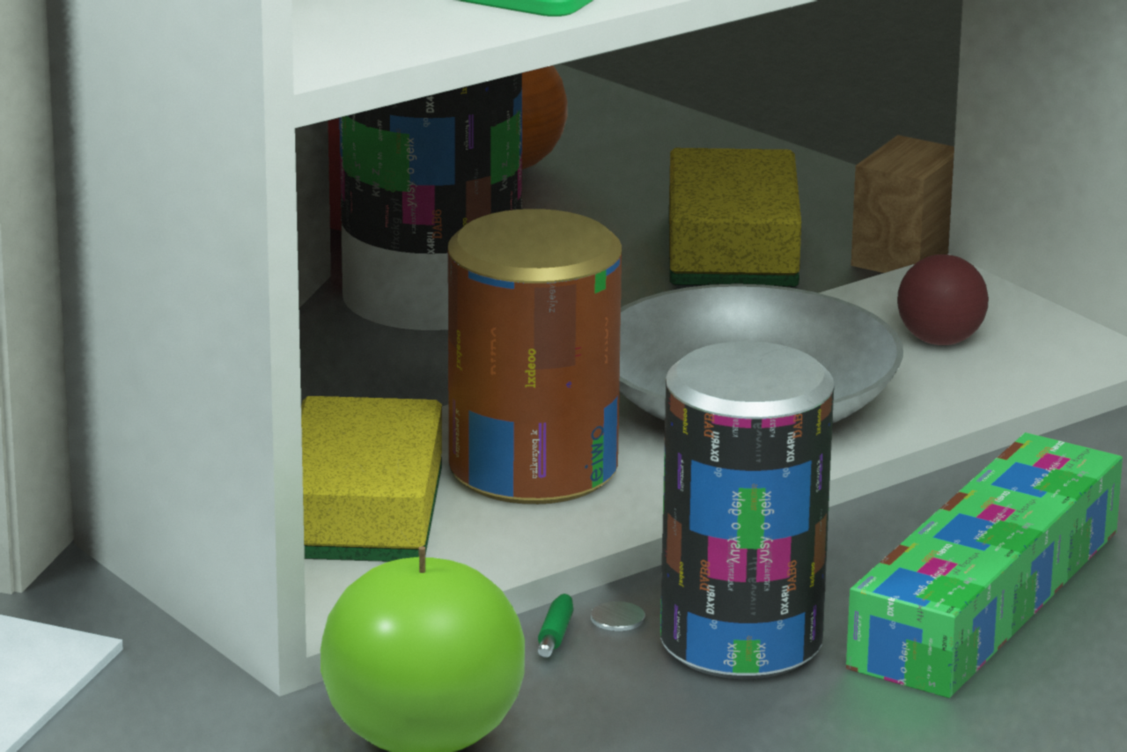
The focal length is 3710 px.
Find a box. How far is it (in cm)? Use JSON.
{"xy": [983, 564], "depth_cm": 149.1}
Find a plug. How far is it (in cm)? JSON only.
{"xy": [555, 624], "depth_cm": 150.1}
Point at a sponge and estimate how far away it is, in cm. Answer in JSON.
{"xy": [369, 476], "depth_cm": 154.1}
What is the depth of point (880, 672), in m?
1.480
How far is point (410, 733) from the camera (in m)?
1.393
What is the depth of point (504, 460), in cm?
158.1
